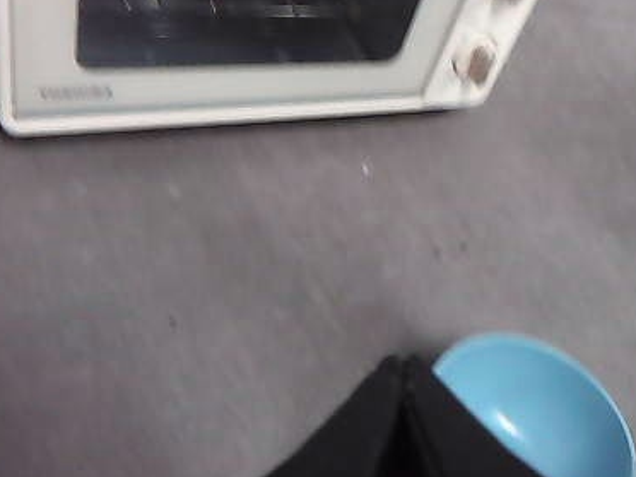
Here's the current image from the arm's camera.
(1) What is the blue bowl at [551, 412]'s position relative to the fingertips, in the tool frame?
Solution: 0.089 m to the right, 0.196 m down and 0.289 m forward
